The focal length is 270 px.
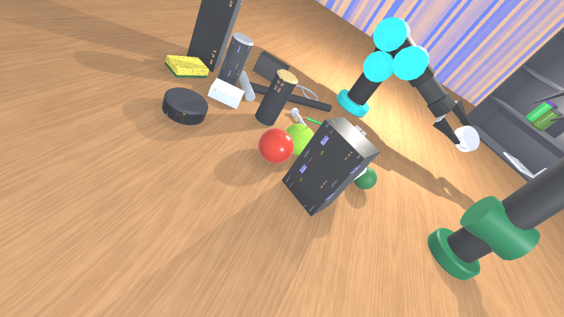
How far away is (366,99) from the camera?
3.244 feet

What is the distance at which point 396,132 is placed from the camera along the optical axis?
3.559ft

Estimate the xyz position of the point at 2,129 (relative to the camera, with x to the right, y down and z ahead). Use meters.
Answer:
(-0.373, -0.038, 0.359)

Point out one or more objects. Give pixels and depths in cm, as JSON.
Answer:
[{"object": "hammer", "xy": [263, 89], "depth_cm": 75.5}, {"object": "box", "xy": [328, 164], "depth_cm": 46.7}, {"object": "ball", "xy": [366, 179], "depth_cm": 62.9}]

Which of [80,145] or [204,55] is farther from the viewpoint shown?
[204,55]

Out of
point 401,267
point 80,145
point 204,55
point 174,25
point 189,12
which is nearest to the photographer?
point 80,145

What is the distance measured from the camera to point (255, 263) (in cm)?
39.3

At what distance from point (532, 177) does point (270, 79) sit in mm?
1745

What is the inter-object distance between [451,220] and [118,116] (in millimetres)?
865

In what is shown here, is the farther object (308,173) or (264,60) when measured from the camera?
(264,60)

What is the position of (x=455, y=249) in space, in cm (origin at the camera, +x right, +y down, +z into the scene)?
(38.2, 20.1, 59.3)

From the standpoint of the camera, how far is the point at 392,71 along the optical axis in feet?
2.893

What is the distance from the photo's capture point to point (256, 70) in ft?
2.803

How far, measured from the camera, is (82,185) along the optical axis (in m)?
0.357

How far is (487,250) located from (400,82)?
1538 millimetres

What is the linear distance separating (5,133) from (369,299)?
0.584 meters

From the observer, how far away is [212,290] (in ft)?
1.117

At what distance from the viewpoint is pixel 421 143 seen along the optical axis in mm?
1132
